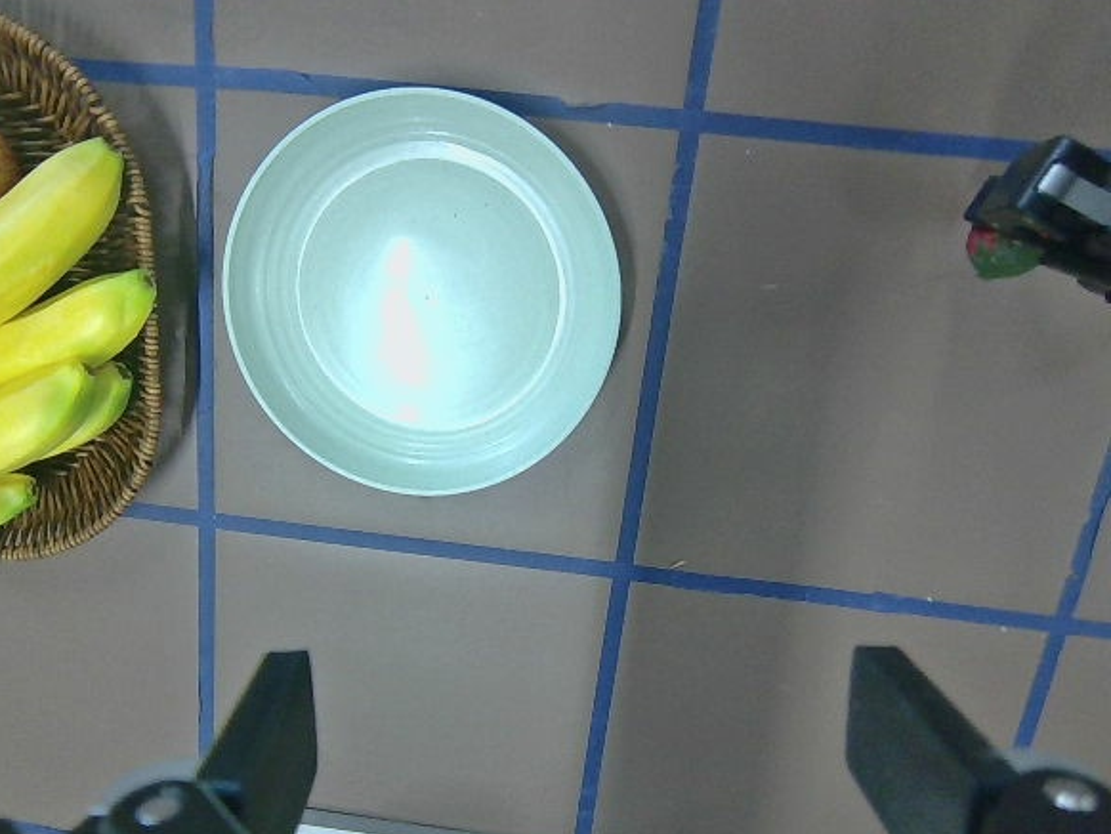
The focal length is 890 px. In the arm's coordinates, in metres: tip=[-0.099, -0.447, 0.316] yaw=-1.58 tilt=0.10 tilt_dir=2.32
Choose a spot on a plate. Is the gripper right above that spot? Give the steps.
Plate: at (420, 266)
Going straight down, the gripper lands at: (593, 367)
Offset right in the picture ≈ -0.086 m
Offset up in the picture ≈ 0.048 m
Picture right, in the arm's axes = (cos(yaw), sin(yaw)) = (cos(-1.58), sin(-1.58)) = (-0.009, -1.000)
Picture up, in the arm's axes = (-sin(yaw), cos(yaw)) = (1.000, -0.009)
Move = offset right × picture right + offset up × picture up = -0.086 × (-0.009, -1.000) + 0.048 × (1.000, -0.009) = (0.049, 0.086) m
Goal = tip + move = (-0.099, -0.447) + (0.049, 0.086) = (-0.050, -0.361) m
Length of the move = √(0.049² + 0.086²) = 0.099 m
Lined up (within 0.02 m)? 0.099 ≥ 0.02, so no
